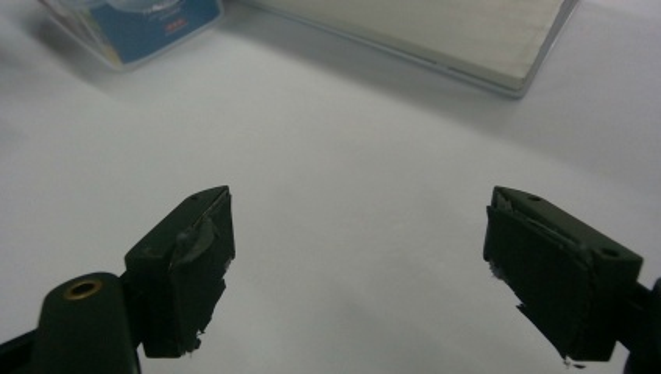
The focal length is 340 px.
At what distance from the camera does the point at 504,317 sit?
158mm

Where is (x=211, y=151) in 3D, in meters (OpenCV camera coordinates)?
(-0.079, -0.023, 0.226)

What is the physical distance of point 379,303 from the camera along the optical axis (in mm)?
164

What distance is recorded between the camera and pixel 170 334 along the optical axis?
6.7 centimetres

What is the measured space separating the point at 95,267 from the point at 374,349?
0.154m

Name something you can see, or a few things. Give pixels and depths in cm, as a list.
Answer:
- container (141, 24): 26.6 cm

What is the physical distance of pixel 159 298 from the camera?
6.5 cm

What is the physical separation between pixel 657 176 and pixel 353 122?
0.180 meters

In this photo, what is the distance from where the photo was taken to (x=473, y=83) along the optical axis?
0.795ft

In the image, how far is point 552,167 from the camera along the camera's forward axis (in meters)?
0.202

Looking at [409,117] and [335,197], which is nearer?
[335,197]

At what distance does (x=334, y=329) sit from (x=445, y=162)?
11.8 cm

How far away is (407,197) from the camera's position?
0.197 metres

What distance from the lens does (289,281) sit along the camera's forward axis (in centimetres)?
17.3

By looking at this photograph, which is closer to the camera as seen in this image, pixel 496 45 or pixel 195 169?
pixel 195 169

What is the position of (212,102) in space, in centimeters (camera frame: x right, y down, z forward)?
(-8.8, -6.4, 25.4)

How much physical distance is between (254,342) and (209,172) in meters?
0.109

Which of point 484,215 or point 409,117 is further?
point 409,117
